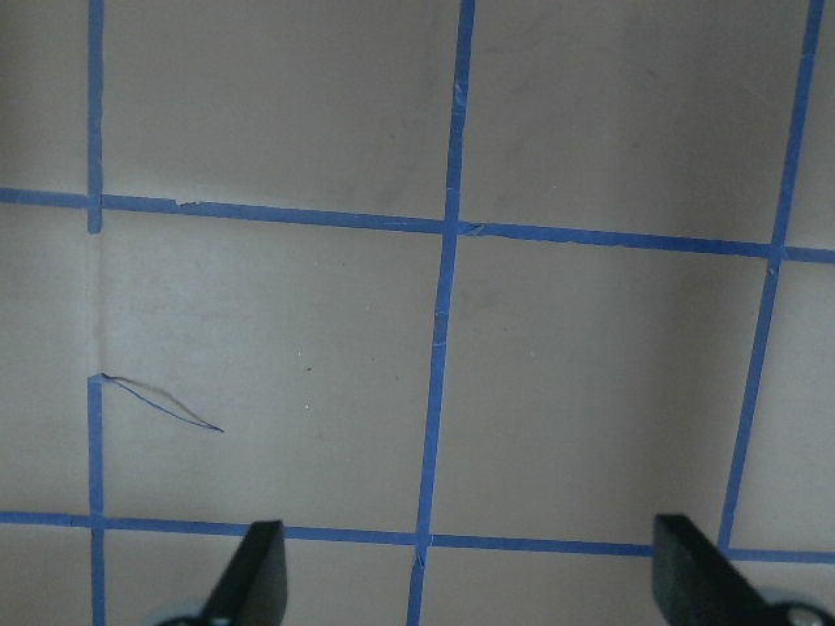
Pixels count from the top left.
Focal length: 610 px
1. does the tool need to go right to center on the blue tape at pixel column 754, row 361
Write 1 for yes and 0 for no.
1
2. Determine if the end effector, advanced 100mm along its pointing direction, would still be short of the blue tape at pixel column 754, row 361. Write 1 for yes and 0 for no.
1
